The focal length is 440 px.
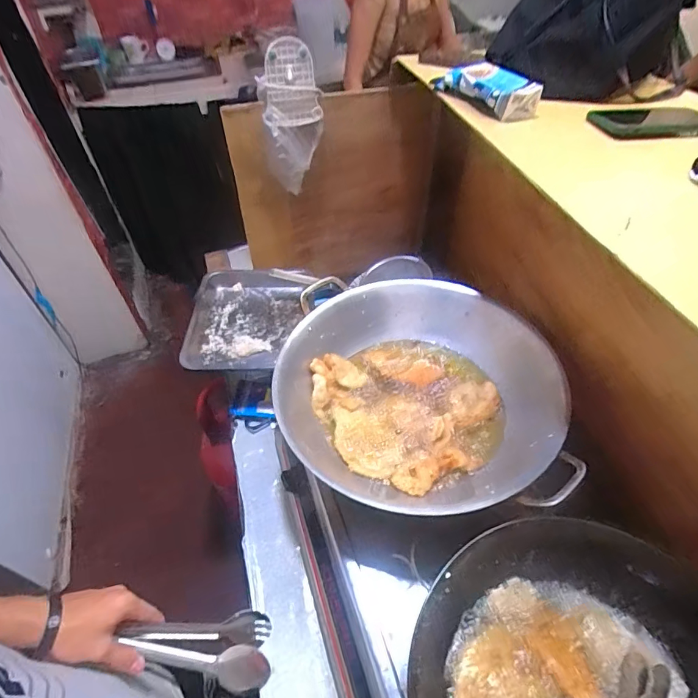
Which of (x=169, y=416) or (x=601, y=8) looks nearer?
(x=601, y=8)

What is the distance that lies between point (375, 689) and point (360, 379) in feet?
1.441

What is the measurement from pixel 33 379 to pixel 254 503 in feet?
4.362

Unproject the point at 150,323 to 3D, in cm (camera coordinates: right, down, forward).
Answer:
(-96.9, -12.2, 212.5)

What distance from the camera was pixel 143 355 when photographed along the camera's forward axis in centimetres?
196.5

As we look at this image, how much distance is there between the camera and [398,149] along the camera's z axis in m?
0.912

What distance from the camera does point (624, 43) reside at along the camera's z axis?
0.593 meters

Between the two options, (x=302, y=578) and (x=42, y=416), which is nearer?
(x=302, y=578)

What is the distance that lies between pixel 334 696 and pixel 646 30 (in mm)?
990

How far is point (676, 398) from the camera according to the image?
0.538m

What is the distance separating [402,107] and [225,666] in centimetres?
92.2

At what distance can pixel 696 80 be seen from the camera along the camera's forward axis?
39.32 inches

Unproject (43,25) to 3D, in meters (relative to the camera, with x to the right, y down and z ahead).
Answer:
(-1.094, -1.157, 1.576)

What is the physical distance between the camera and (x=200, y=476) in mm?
1877

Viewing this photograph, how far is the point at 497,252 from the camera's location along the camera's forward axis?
3.031 ft

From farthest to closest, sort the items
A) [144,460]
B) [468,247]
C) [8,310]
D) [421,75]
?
[144,460] → [8,310] → [468,247] → [421,75]

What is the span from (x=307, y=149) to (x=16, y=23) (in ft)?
4.443

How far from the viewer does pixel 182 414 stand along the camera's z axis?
6.429ft

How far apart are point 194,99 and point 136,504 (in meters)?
1.615

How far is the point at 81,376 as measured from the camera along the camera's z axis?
1.906m

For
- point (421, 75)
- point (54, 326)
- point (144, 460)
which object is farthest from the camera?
point (144, 460)

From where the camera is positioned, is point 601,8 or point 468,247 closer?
point 601,8

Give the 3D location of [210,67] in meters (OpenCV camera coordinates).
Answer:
(-0.602, -1.215, 1.909)
